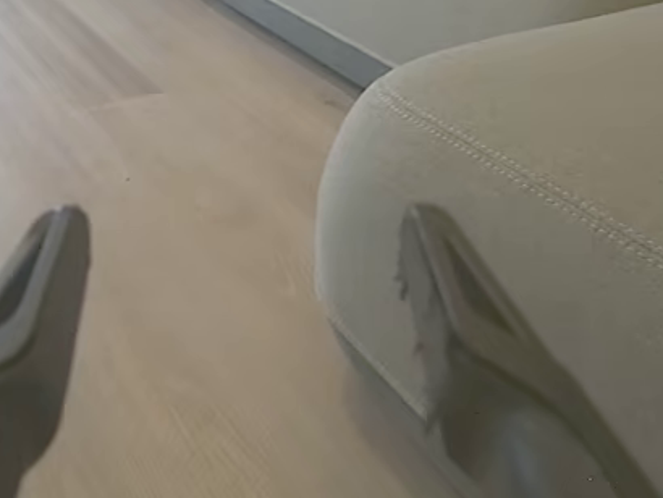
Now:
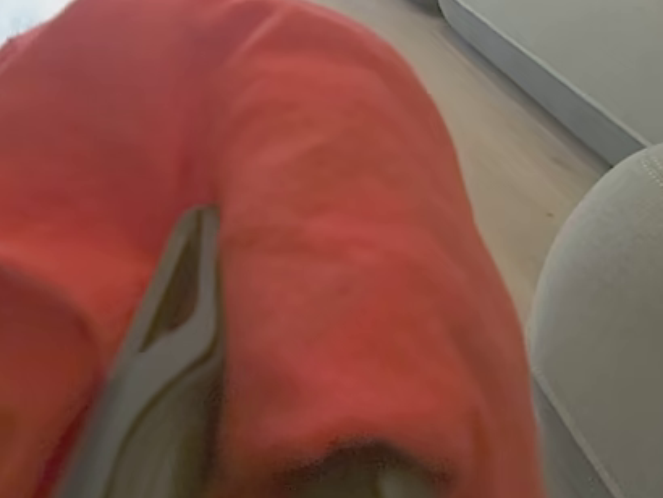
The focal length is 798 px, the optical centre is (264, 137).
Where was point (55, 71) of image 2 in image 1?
moved
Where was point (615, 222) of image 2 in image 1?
[364, 153]
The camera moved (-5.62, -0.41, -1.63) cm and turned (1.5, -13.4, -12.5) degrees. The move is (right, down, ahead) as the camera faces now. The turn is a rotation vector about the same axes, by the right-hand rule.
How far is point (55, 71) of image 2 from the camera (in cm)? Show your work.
In image 1: it moved, so can't triangulate
Depth by eye ≈ 11.7 cm
